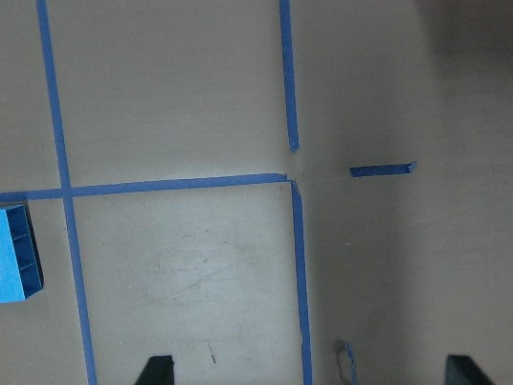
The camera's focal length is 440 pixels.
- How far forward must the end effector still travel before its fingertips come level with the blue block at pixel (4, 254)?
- 27.6 cm
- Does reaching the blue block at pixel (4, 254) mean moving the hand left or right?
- Left
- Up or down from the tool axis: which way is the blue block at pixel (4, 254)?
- Down
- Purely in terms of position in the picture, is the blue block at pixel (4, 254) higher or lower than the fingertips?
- Higher
